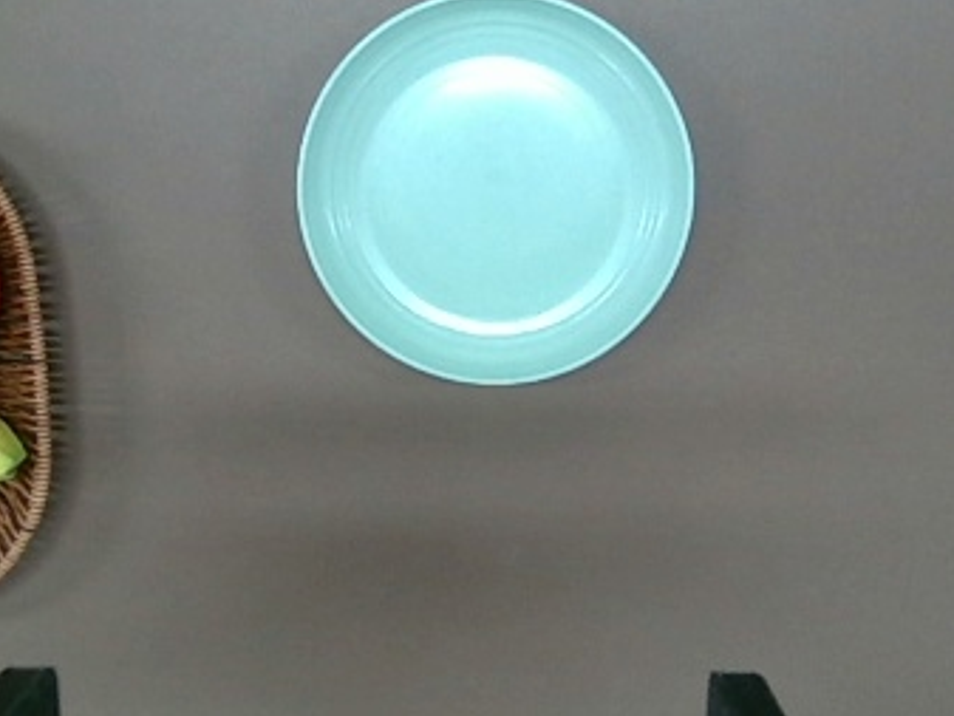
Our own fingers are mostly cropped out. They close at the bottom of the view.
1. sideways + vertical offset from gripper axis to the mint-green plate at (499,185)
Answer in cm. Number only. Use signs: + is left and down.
[-3.2, -7.6]
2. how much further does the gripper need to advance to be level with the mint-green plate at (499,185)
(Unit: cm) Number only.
41.2
